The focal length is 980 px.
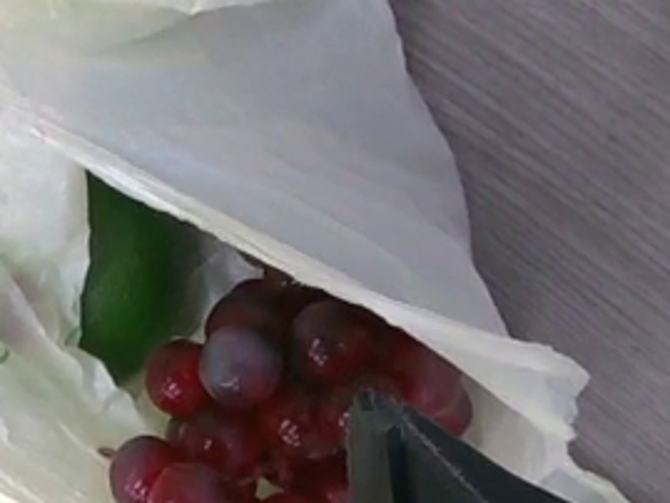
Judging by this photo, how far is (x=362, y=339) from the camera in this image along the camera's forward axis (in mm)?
239

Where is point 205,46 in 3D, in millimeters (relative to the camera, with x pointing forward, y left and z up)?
(214, 29, 45)

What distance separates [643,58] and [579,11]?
0.023m

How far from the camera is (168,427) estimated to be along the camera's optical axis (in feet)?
0.881

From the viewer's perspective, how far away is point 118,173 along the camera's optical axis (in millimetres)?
178

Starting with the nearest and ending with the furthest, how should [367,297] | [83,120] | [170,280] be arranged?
[83,120] < [367,297] < [170,280]

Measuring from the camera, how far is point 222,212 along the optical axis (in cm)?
18.7

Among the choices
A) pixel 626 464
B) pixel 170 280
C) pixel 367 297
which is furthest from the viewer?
pixel 626 464

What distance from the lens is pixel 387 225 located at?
227 millimetres

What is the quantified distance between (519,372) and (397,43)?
10.8 cm

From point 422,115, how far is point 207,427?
0.358ft

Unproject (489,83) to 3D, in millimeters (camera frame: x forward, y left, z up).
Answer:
(315, -46, 51)

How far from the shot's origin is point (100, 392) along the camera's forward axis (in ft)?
0.832

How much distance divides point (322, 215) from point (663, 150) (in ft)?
0.454

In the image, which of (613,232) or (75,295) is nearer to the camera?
(75,295)

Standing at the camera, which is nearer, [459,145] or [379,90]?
[379,90]

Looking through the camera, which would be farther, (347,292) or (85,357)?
(85,357)

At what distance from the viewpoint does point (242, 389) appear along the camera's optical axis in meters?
0.233

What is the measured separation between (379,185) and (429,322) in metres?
0.053

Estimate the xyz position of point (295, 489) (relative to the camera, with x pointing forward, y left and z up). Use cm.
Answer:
(24.4, 1.0, -6.0)

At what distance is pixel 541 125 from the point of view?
312mm

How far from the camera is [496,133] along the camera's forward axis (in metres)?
0.314

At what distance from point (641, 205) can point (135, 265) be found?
0.492 ft
